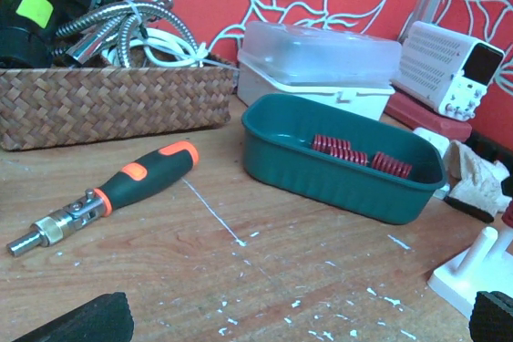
The teal tray width? Answer in a sentence.
=> I'd estimate 8.4 in.
Find the depth of the teal tray. Tell me briefly.
=> About 20.4 in from the camera.
Camera distance of the large red spring at x=384, y=162? Tell me briefly.
=> Looks like 19.3 in.
